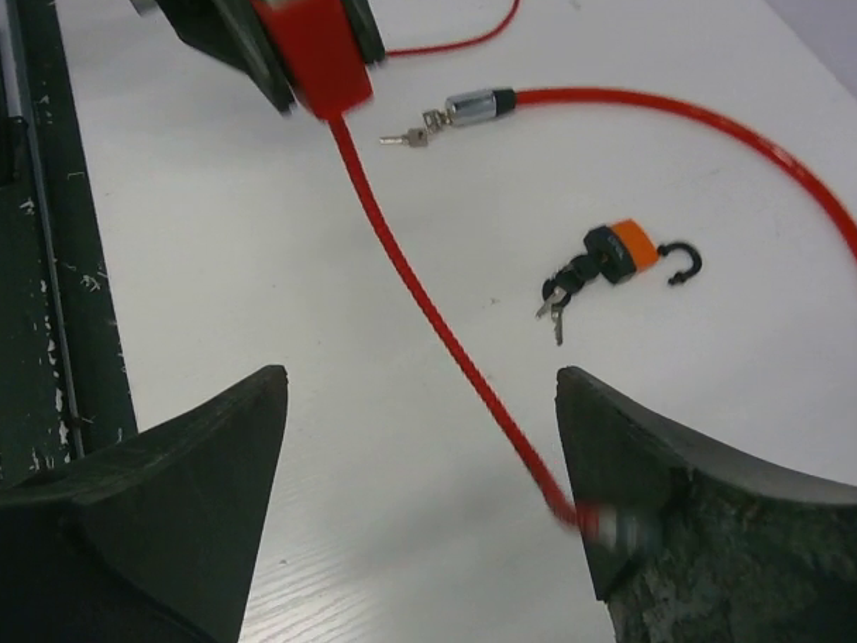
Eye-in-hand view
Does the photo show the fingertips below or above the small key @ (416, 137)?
The fingertips appear below the small key @ (416, 137) in the photo.
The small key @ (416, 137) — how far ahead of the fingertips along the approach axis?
Moving straight along its axis, the tool tip reaches the level of the small key @ (416, 137) after 339mm.
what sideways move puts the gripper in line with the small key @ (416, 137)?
The horizontal offset in the image from the tool tip to the small key @ (416, 137) is 7mm to the left.
